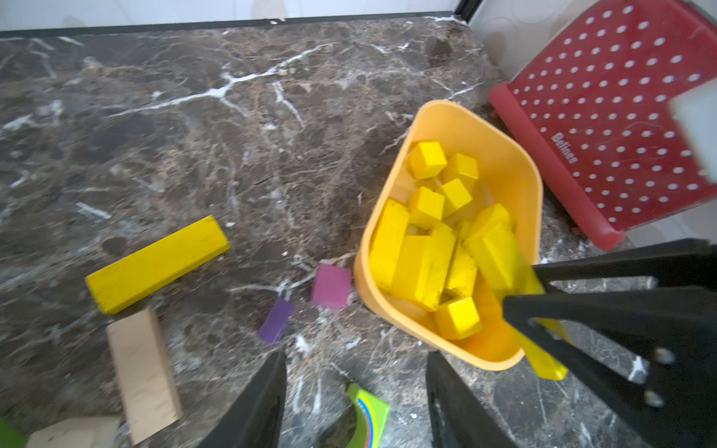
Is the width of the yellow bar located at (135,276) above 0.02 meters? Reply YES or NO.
YES
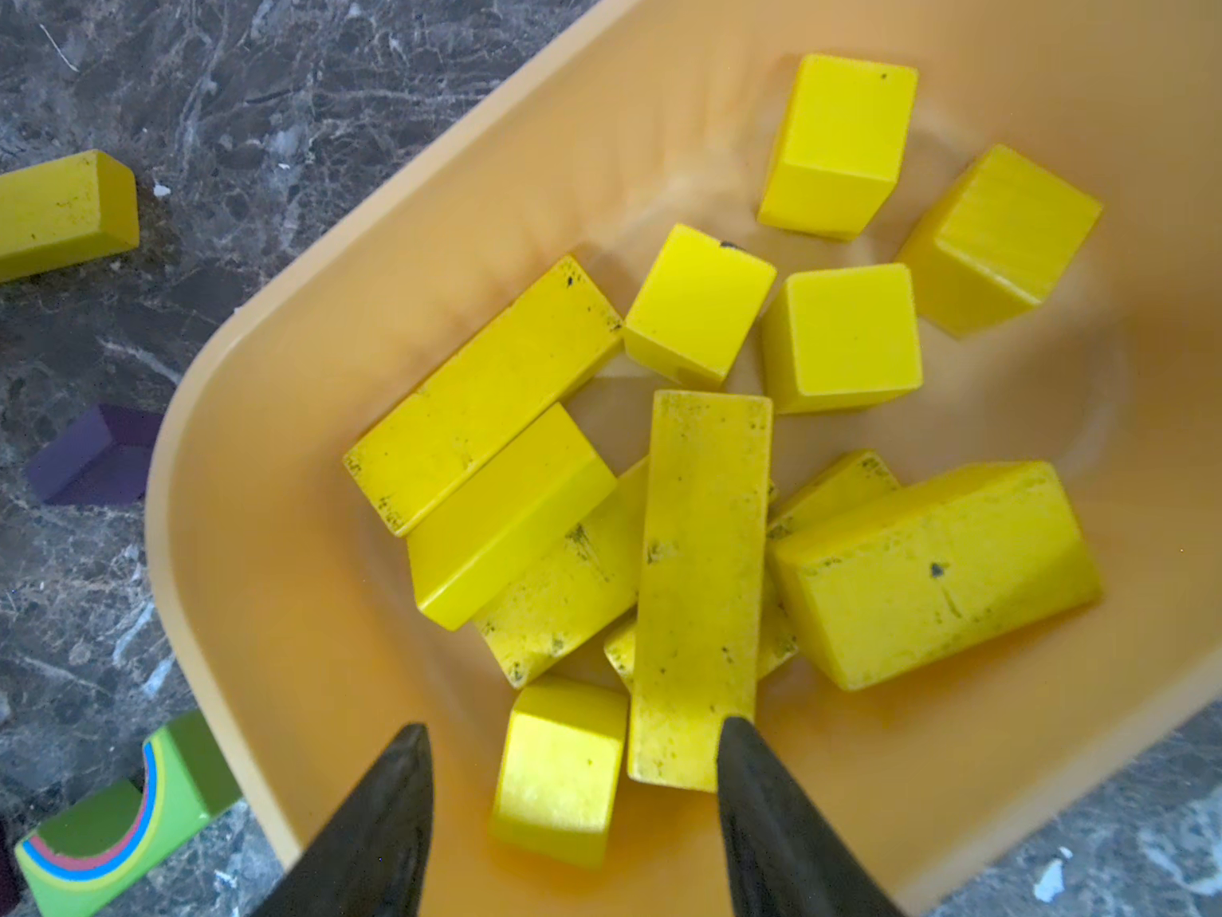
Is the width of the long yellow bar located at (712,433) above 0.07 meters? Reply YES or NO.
NO
